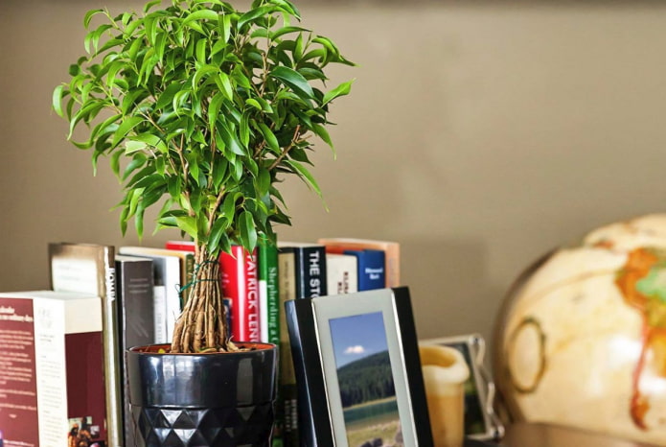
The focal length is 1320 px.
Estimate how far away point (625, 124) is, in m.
1.890
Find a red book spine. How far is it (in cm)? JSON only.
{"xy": [241, 293], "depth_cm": 142.7}
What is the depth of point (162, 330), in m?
1.403
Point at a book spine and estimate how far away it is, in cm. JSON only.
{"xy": [268, 292], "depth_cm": 143.7}
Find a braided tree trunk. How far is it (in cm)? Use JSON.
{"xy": [203, 311], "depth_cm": 131.5}
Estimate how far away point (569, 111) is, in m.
1.858
